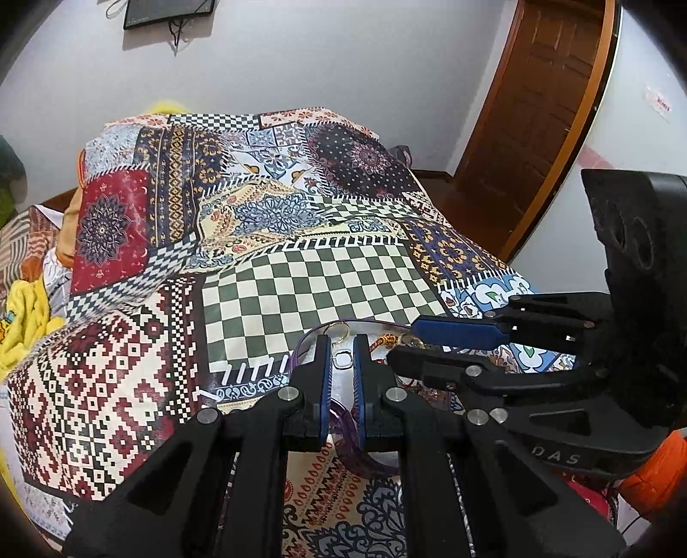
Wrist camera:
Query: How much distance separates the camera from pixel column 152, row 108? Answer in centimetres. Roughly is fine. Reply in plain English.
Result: Relative to the camera, pixel column 152, row 108 sits at a depth of 76 cm.
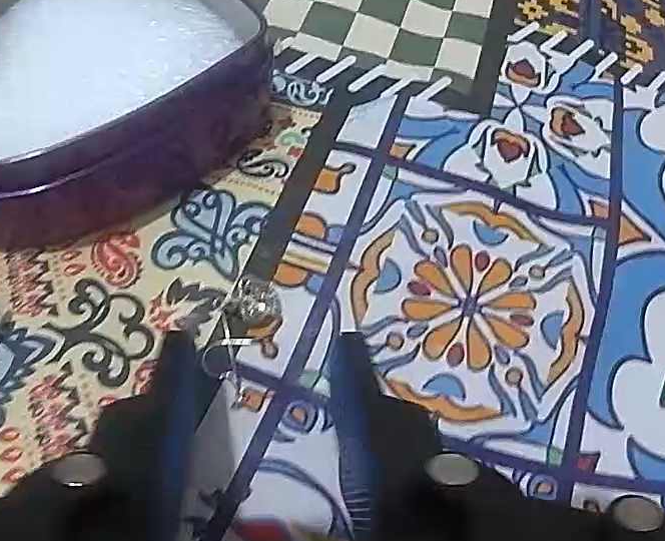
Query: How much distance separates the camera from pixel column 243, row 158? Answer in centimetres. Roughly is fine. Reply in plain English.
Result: Relative to the camera, pixel column 243, row 158 sits at a depth of 17 cm.
